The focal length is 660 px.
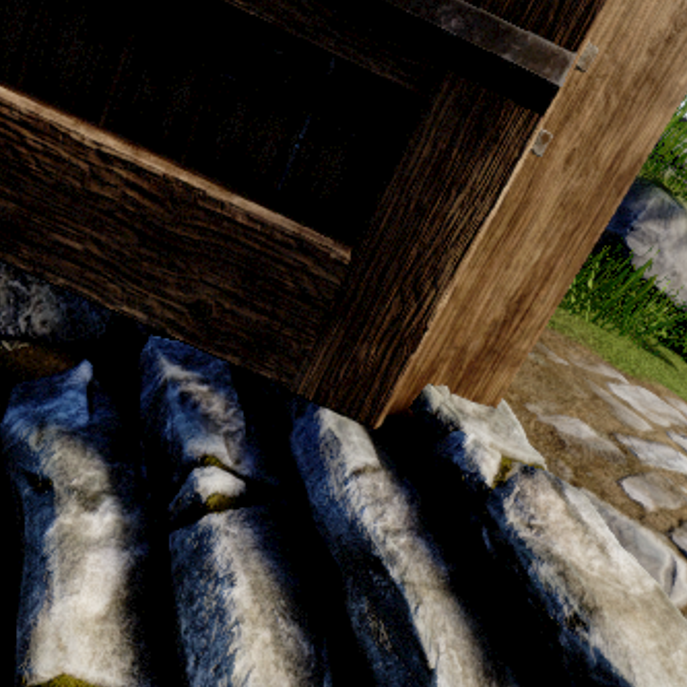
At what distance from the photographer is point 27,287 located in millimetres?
1847

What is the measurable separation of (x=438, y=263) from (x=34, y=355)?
1.24 m

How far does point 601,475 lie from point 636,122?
3.55 feet

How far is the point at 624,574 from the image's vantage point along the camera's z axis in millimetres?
1604

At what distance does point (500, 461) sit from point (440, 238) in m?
0.68

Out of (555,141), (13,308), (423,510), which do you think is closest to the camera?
(555,141)

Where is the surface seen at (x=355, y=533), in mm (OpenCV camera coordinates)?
(28, 406, 1504)

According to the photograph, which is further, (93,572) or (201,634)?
(93,572)

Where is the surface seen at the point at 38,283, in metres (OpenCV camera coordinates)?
(-0.87, -0.18, 1.86)

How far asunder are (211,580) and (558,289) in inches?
45.4

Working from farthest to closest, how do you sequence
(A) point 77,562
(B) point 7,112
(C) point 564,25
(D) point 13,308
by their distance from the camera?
1. (D) point 13,308
2. (A) point 77,562
3. (B) point 7,112
4. (C) point 564,25

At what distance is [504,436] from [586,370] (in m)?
1.24

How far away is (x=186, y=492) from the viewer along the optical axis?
1.60m

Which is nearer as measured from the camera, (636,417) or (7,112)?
(7,112)

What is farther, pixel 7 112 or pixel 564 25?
pixel 7 112

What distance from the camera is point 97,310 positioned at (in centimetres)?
197

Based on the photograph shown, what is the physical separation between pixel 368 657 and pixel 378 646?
0.03 meters

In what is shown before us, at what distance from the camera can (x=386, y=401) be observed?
59.0 inches

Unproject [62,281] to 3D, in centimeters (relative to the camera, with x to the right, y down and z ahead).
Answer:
(-61, -14, 144)

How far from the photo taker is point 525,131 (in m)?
1.25

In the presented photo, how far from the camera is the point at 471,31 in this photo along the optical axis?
1169mm

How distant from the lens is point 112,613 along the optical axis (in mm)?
1414

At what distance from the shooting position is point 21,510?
60.1 inches
